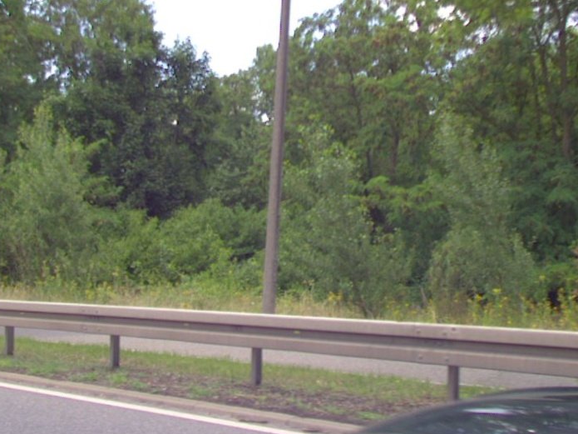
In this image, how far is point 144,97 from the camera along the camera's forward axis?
1340 inches

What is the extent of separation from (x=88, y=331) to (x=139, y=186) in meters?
21.9

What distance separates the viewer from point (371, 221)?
16.0 meters

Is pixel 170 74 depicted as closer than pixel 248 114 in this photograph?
Yes

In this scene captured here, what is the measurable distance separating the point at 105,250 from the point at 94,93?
796 centimetres

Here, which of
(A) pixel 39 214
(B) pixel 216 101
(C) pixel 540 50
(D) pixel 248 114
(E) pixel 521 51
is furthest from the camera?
(D) pixel 248 114

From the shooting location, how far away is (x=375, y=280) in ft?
53.7

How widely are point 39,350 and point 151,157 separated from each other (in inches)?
846

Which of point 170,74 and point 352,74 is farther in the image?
point 170,74

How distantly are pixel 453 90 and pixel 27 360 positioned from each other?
12.7 meters

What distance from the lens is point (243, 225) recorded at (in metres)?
27.4

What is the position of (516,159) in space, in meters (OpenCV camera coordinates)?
(5.26, -1.30, 19.74)

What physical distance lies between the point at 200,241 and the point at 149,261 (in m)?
2.22

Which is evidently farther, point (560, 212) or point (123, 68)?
point (123, 68)

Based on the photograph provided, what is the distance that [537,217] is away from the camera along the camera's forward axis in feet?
62.0

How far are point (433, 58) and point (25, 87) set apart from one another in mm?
21990

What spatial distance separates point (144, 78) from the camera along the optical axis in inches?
1221

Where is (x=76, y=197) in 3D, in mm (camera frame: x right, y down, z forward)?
(-5564, -508, 21333)

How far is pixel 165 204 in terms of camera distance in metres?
31.5

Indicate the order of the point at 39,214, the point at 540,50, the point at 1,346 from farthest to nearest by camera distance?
the point at 39,214 → the point at 540,50 → the point at 1,346

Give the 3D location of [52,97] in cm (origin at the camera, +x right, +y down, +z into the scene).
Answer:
(-860, -420, 2971)

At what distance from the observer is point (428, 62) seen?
21448 mm

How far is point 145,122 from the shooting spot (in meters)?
31.2
